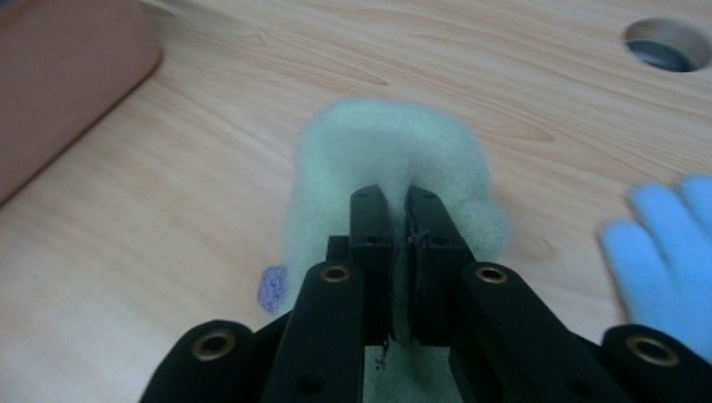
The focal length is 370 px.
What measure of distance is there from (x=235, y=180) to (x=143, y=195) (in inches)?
1.97

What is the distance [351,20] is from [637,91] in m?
0.18

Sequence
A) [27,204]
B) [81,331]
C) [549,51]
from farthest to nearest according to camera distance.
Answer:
[549,51]
[27,204]
[81,331]

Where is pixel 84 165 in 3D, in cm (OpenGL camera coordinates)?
(-15.4, 2.0, -20.7)

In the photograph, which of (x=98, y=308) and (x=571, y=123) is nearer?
(x=98, y=308)

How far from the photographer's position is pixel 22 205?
196mm

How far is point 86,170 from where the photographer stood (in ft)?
0.67

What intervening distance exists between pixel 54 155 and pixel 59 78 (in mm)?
45

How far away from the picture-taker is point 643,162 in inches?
7.24

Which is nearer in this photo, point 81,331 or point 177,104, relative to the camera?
point 81,331

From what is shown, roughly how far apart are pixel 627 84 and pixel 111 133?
0.30 meters

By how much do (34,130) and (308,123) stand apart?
0.14 meters

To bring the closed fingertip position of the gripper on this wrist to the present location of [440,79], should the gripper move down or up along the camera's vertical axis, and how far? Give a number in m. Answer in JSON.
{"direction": "up", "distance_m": 0.080}

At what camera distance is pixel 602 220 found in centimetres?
17.0

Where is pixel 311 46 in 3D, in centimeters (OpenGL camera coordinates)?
(-2.9, 10.4, -24.4)

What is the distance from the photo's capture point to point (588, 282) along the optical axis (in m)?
0.16

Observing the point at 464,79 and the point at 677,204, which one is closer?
the point at 677,204

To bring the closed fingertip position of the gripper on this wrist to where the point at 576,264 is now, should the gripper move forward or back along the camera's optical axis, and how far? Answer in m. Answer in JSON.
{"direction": "forward", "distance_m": 0.049}

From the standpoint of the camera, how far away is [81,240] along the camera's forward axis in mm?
183

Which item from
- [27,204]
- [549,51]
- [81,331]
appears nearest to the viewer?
[81,331]

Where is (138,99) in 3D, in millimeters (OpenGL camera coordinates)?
(-137, 64, -229)

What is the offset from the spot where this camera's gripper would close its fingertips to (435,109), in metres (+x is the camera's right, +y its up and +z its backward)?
(0.037, 0.059, -0.098)

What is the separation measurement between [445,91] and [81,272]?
0.21 meters

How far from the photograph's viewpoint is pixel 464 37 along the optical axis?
238 millimetres

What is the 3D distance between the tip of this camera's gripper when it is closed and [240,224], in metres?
0.10

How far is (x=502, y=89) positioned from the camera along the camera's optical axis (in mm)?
214

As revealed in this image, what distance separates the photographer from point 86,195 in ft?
0.65
